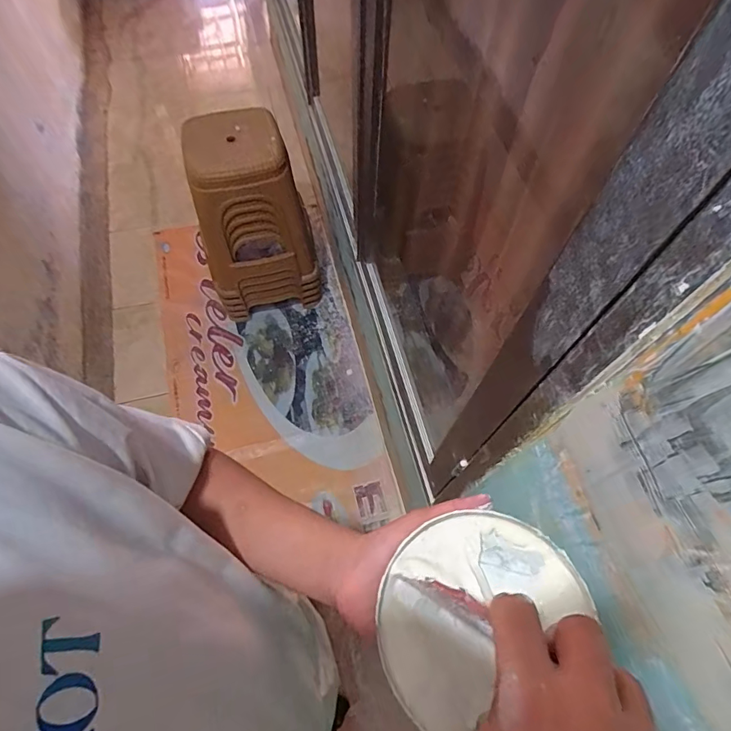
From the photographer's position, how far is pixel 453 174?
1383mm

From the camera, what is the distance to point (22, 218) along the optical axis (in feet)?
4.37

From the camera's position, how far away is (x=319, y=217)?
76.81 inches

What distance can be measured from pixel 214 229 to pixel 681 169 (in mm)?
1287

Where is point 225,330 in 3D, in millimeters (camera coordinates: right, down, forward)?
(-503, -124, 1622)

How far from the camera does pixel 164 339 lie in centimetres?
161.0

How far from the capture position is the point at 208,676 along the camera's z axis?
267 millimetres

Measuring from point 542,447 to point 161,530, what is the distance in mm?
356

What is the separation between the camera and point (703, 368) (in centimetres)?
25.5

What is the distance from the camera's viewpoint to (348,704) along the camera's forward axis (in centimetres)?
114.7

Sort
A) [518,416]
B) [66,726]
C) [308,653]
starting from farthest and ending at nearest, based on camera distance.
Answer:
1. [518,416]
2. [308,653]
3. [66,726]

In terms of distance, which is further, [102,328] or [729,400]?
[102,328]

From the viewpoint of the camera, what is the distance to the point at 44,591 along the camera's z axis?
0.20 meters

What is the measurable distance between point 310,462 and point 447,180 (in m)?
0.99

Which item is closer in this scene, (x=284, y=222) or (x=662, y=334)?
(x=662, y=334)

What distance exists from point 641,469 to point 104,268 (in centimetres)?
185.5

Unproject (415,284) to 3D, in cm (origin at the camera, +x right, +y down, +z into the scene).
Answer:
(19.1, -30.8, 173.1)

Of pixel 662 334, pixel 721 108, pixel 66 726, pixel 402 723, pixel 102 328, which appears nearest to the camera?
pixel 66 726

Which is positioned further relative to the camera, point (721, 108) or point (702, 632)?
point (702, 632)

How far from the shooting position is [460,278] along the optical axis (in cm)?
172.7

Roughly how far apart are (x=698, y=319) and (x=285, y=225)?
4.198 ft

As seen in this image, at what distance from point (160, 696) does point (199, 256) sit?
171.1 cm

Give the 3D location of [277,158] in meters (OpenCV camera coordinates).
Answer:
(-0.239, -0.560, 1.241)
